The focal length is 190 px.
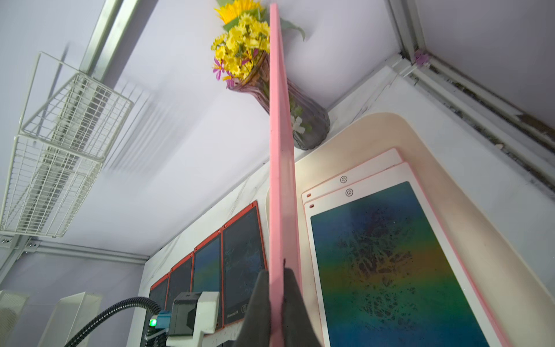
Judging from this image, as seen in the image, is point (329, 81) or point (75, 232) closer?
point (329, 81)

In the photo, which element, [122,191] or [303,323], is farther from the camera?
[122,191]

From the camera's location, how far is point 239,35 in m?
0.280

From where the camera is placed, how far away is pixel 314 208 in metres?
0.373

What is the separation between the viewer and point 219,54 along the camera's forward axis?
0.302m

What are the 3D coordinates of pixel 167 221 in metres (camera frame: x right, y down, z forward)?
(-0.398, 0.178, 0.726)

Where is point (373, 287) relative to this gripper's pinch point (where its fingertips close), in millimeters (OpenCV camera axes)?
(133, 96, 165)

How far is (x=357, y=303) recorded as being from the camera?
26.6cm

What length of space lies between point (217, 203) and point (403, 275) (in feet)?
1.739

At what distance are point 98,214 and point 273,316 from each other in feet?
2.690

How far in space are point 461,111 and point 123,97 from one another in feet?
1.855

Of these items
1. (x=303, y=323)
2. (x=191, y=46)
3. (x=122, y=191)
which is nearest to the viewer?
(x=303, y=323)

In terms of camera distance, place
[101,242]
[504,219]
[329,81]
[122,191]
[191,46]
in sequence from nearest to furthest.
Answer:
[504,219], [191,46], [329,81], [122,191], [101,242]

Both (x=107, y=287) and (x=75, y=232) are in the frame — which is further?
(x=107, y=287)

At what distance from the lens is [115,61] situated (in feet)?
1.132

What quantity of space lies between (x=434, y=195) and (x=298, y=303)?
28.2 centimetres

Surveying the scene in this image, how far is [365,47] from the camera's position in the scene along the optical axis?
0.400 meters

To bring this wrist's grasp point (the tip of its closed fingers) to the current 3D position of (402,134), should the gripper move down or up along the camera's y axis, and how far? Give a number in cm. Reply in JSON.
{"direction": "up", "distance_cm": 9.7}

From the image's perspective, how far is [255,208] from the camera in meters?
0.498

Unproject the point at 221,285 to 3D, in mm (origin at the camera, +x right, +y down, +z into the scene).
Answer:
(-128, 264, 477)

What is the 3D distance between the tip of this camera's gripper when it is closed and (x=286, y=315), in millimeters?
29

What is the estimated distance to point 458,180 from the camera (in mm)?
253

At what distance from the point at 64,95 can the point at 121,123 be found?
0.133 metres

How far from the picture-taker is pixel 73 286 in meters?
0.703

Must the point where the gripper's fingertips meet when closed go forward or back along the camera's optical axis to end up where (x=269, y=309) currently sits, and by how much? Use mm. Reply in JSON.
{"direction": "back", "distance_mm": 25}

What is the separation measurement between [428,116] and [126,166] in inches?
26.72

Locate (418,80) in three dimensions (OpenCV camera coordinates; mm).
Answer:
(269, -154, 360)
